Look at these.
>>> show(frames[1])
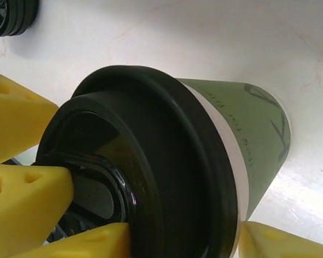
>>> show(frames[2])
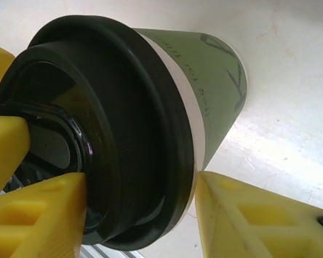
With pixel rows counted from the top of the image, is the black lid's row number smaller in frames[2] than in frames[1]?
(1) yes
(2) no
(1)
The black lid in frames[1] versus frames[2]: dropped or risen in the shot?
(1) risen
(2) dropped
(2)
